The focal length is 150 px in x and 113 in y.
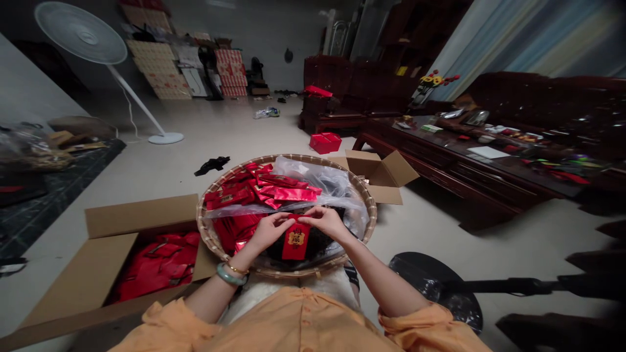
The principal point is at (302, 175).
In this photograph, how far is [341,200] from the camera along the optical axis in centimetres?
53.1

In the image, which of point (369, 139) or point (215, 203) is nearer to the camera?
point (215, 203)

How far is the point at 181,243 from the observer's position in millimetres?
684

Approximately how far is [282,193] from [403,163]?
88.9 centimetres

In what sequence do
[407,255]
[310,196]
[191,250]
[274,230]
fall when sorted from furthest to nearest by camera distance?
[407,255]
[191,250]
[310,196]
[274,230]

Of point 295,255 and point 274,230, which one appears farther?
point 295,255

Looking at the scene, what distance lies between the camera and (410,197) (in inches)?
49.78

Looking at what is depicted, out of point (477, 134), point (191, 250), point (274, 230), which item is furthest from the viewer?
point (477, 134)

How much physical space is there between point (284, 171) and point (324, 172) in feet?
0.609

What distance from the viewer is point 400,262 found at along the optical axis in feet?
2.740

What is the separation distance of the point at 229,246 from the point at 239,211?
141 millimetres

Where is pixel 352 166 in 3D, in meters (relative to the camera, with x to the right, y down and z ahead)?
(0.581, -0.134, 1.756)

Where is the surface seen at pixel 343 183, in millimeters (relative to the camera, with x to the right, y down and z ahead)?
(176, 44, 647)

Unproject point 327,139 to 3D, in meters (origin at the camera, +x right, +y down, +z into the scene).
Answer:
(0.288, -0.539, 1.718)

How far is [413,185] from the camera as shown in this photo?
1281 millimetres

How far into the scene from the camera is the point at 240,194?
1.840 feet

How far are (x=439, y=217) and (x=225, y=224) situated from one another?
149.9cm

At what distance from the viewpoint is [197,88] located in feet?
11.560

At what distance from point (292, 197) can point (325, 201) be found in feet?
0.373

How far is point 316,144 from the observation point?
5.761 ft

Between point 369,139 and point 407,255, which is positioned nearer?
point 407,255

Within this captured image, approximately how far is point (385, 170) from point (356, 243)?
1003mm

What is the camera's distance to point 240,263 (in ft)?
0.995
